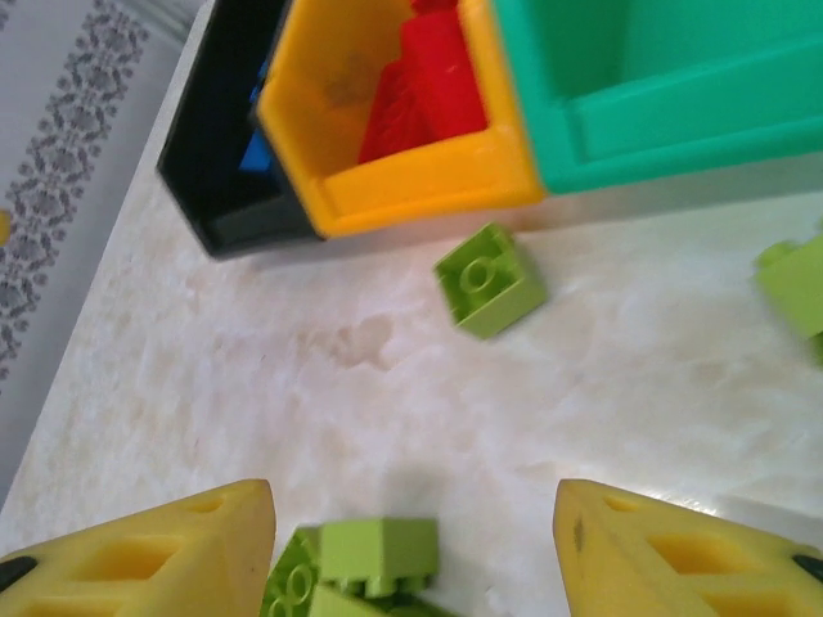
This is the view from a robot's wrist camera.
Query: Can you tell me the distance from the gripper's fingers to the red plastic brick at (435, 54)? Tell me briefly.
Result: roughly 0.188 m
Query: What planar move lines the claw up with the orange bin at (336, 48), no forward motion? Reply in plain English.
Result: 0.036 m to the left and 0.083 m up to line up with the orange bin.
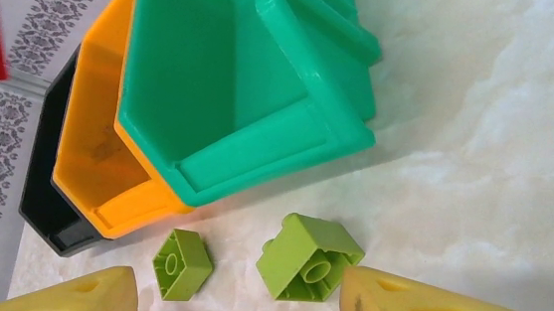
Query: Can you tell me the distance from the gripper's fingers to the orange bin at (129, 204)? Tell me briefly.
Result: roughly 0.193 m
